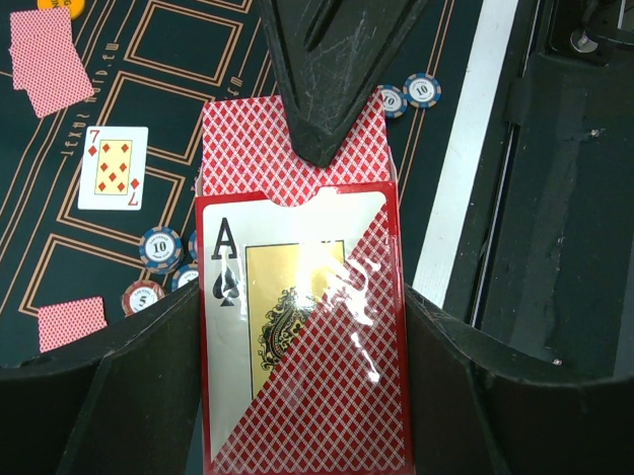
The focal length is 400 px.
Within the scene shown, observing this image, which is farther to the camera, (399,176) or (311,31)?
(399,176)

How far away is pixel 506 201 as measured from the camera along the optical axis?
407mm

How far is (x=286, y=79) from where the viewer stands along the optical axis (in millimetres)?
119

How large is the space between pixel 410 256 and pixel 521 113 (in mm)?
201

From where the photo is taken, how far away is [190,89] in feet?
1.375

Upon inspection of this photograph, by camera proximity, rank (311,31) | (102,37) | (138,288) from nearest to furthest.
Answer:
(311,31)
(138,288)
(102,37)

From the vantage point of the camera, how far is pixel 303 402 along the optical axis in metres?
0.119

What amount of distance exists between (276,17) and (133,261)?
0.329m

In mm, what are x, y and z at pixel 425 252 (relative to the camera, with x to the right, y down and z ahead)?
(107, 15, 395)

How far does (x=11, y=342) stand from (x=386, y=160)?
410mm

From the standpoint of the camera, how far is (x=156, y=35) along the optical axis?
43.0 centimetres

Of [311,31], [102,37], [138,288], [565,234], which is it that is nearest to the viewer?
[311,31]

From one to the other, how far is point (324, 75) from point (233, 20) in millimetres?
378

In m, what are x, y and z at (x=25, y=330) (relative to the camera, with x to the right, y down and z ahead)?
(-0.275, 0.088, 0.371)

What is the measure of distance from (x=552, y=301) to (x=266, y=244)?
36.6cm

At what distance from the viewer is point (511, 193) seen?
0.408 meters

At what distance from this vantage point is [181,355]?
0.255 ft

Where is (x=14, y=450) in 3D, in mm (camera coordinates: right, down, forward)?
(-23, 16, 30)

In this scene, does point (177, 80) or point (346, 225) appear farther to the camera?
point (177, 80)

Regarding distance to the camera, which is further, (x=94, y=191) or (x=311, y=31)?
(x=94, y=191)

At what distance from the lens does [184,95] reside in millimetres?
418

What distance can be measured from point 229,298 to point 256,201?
0.104ft

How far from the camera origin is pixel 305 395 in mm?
119
